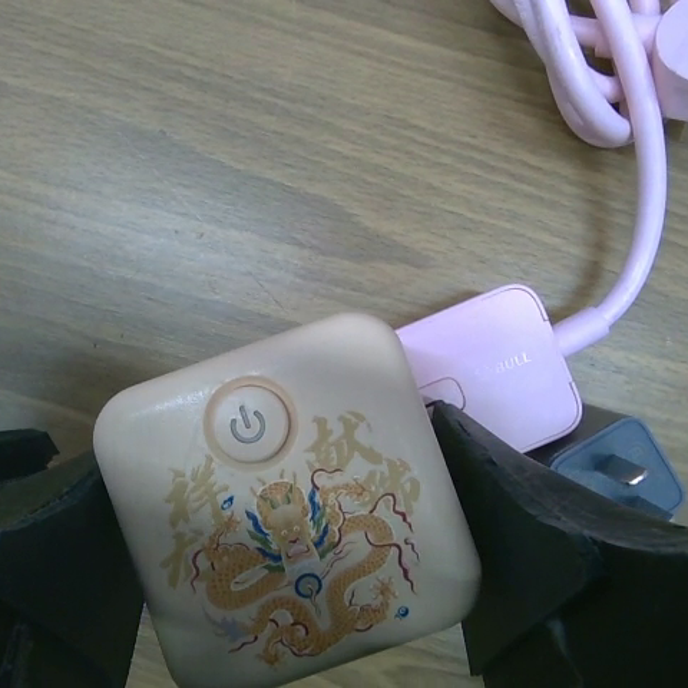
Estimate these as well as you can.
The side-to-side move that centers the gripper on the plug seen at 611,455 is 8.5 cm right.
